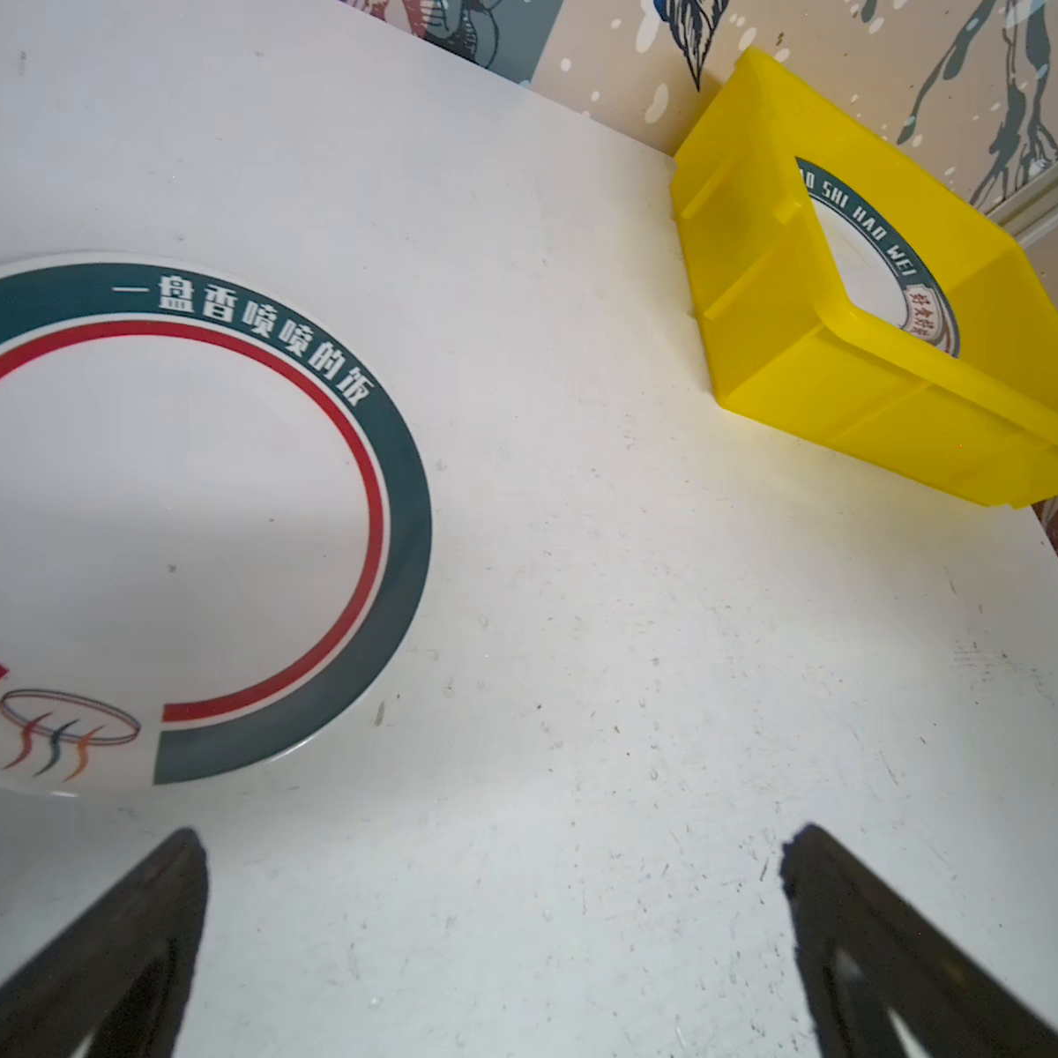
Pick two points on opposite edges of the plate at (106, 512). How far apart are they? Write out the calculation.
Real span ≈ 17.2 cm
Opposite edges: (62, 256), (147, 786)
Span in pixels = √((147 - 62)² + (786 - 256)²) = 537 px
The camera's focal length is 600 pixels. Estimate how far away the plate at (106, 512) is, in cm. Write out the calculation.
Depth = focal length × real span / span in pixels = 600 × 17.2 / 537 = 19.2 cm
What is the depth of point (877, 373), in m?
0.36
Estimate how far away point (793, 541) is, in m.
0.38
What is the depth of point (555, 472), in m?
0.31
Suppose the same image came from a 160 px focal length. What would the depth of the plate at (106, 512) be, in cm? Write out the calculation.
Depth = focal length × real span / span in pixels = 160 × 17.2 / 537 = 5.1 cm
